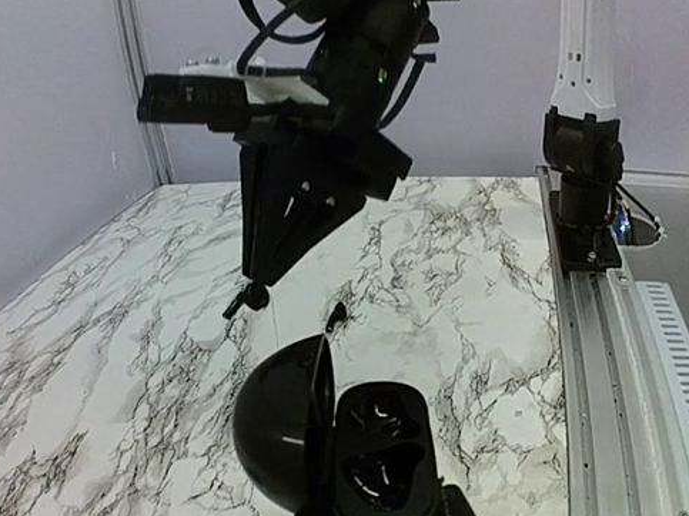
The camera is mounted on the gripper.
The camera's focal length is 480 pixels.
### hey which is further back, the spot at (561, 280) or the spot at (674, 29)
A: the spot at (674, 29)
B: the spot at (561, 280)
A

### depth of the spot at (354, 372)
A: 0.392 m
B: 0.862 m
A

### The spot at (344, 284) is it farther from camera than the spot at (574, 329)?
A: Yes
B: No
A

### What's the z-distance of the spot at (327, 441) from the camera?
A: 0.090 m
B: 0.046 m
A

### How far does the spot at (327, 441) sit from the spot at (574, 329)?
A: 0.378 m
B: 0.744 m
A

